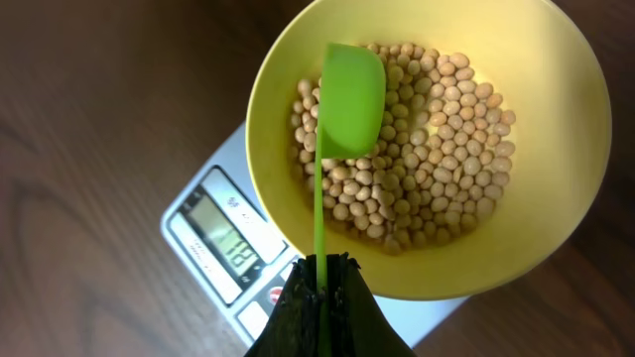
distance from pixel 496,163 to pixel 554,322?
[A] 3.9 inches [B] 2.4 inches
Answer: [A] 3.9 inches
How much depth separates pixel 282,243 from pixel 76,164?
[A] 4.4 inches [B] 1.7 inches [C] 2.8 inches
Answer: [C] 2.8 inches
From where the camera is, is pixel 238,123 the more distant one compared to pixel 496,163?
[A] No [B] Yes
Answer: [B] Yes
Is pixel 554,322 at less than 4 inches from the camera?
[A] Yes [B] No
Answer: [B] No
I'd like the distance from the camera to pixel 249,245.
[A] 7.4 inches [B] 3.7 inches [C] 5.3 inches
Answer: [A] 7.4 inches
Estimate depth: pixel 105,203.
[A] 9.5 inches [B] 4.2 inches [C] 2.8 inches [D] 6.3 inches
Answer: [A] 9.5 inches
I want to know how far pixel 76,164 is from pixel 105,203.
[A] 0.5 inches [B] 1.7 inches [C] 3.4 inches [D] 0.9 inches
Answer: [B] 1.7 inches
